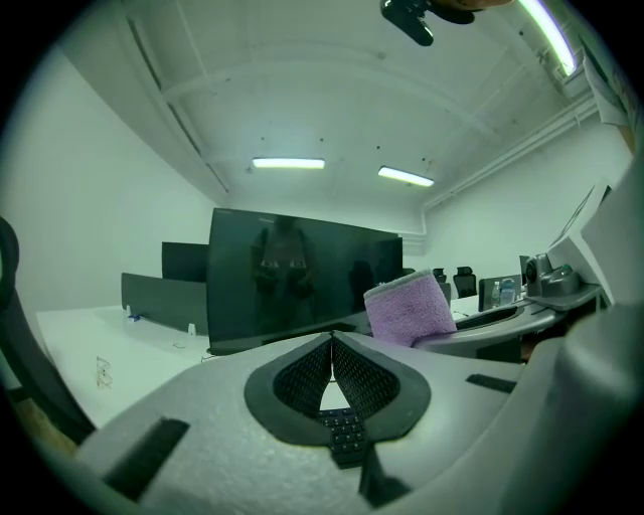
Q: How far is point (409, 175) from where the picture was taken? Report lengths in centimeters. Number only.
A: 236.0
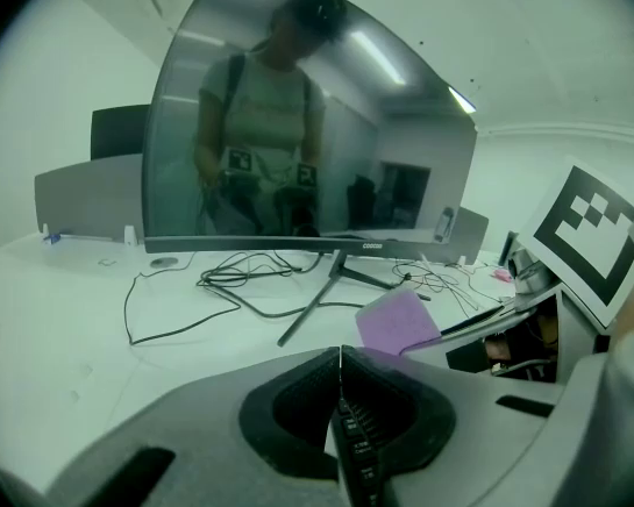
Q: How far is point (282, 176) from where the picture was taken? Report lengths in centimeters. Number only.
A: 18.7
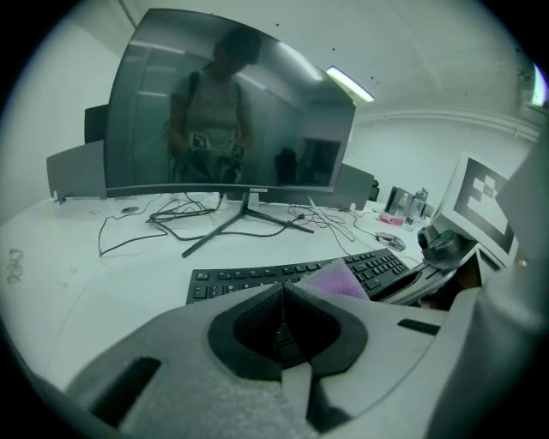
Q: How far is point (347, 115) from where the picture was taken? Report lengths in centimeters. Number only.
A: 33.4
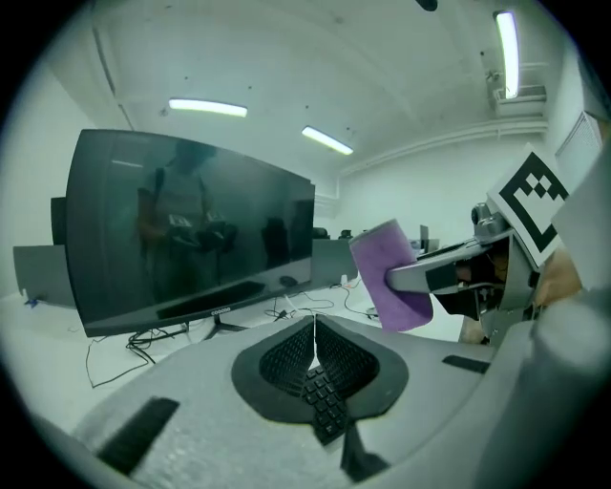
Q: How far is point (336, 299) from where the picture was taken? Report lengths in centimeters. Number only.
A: 60.3
